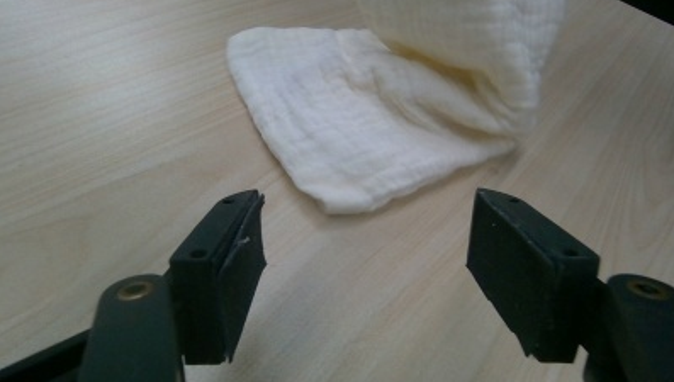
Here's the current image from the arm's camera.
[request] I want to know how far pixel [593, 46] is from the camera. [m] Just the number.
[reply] 0.340
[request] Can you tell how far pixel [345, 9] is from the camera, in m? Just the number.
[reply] 0.288
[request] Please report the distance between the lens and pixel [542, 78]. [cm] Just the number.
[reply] 28.4
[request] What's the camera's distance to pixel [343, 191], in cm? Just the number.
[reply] 17.7
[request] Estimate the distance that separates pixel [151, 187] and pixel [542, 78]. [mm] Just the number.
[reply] 282
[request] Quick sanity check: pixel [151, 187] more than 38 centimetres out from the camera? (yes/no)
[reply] No.
